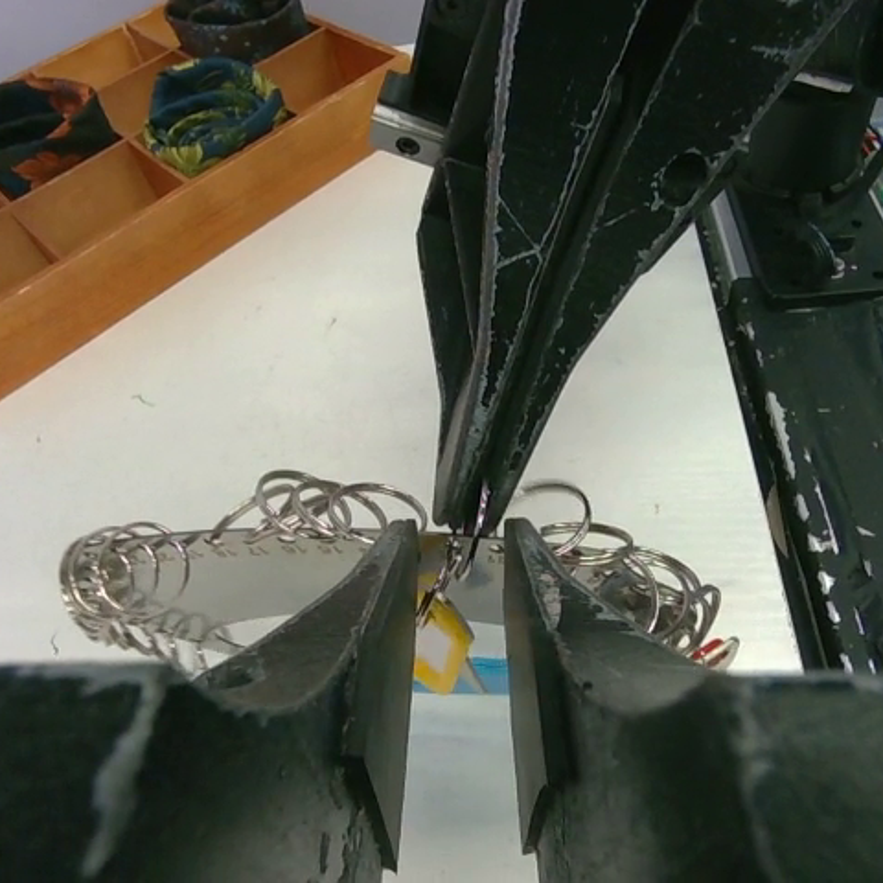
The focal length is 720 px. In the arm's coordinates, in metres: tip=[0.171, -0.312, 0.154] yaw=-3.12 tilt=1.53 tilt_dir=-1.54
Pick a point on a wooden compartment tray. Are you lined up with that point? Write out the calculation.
Wooden compartment tray: at (6, 262)
Going straight down, the gripper lands at: (457, 532)
Gap right in the picture ≈ -0.308 m
Gap up in the picture ≈ 0.285 m
Picture right, in the arm's axes = (cos(yaw), sin(yaw)) = (cos(-3.12), sin(-3.12)) = (-1.000, -0.022)
Picture up, in the arm's axes = (-sin(yaw), cos(yaw)) = (0.022, -1.000)
Move = gap right × picture right + gap up × picture up = -0.308 × (-1.000, -0.022) + 0.285 × (0.022, -1.000) = (0.314, -0.278) m
Target = tip + move = (0.171, -0.312) + (0.314, -0.278) = (0.485, -0.590) m
Length of the move = √(0.314² + (-0.278)²) = 0.419 m
Lined up (within 0.02 m)? 0.419 ≥ 0.02, so no
